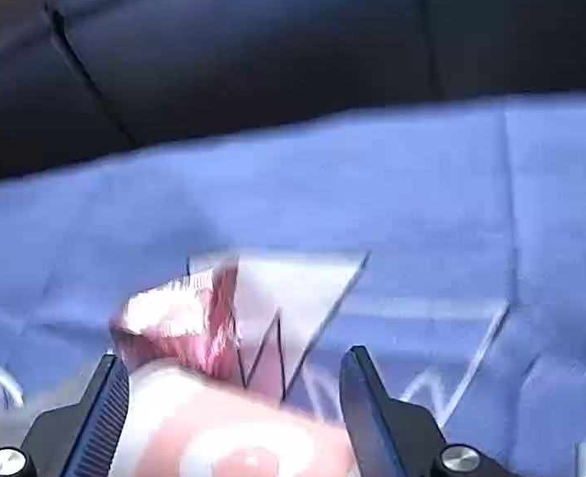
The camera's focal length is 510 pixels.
Question: What is the depth value of the point at (x=62, y=244), in cm?
Answer: around 29.5 centimetres

Question: What is the depth value of the point at (x=302, y=313), in cm?
Answer: around 20.1 centimetres

Question: What is the depth value of the point at (x=515, y=119), in cm?
Answer: around 23.3 centimetres

Question: What is the depth value of the point at (x=525, y=34), in cm?
Answer: around 51.8 centimetres

Question: What is the depth value of the point at (x=334, y=278), in cm?
Answer: around 20.6 centimetres

Question: What is the depth value of the point at (x=40, y=189), in cm?
Answer: around 35.0 centimetres

Question: Can you measure the point at (x=40, y=189) to the point at (x=334, y=278), in cm?
Answer: around 25.9 centimetres

Question: Distance from the point at (x=302, y=313) to the point at (x=525, y=34), in cm?
Answer: around 49.8 centimetres

